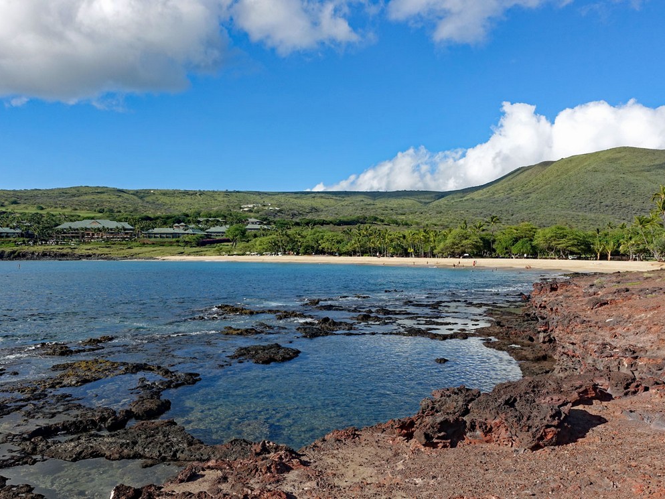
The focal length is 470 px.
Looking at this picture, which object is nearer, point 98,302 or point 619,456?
point 619,456

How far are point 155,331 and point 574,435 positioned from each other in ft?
97.6

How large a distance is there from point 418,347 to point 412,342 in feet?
5.18

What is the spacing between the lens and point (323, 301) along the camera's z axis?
53.8 meters

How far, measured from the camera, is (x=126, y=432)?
15.5 m

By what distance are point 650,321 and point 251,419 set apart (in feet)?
61.9

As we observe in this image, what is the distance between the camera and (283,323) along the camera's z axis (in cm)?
3881

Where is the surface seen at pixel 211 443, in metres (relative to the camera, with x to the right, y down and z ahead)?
(-3.91, 6.27, 15.02)

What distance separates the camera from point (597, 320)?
26.9m

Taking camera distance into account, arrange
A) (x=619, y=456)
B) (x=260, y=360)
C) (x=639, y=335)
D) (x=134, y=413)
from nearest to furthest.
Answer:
(x=619, y=456) < (x=134, y=413) < (x=639, y=335) < (x=260, y=360)

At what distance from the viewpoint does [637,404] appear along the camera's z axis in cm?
1406

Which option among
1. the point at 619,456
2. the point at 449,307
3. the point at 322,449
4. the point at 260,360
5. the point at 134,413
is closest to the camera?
the point at 619,456

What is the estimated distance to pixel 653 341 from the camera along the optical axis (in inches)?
796

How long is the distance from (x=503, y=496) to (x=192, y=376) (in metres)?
16.5

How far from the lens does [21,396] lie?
19188mm

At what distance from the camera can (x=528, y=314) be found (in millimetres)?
39858

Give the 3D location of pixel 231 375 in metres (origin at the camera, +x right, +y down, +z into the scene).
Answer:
(-5.00, 6.23, 23.04)

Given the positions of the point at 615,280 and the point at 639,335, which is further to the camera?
the point at 615,280

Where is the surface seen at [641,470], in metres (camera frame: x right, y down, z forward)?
(6.42, 4.61, 9.95)

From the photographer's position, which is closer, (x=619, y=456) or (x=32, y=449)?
(x=619, y=456)

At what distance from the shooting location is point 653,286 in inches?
1409

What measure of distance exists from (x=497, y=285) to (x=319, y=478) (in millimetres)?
64334

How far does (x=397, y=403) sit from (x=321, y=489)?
863 cm
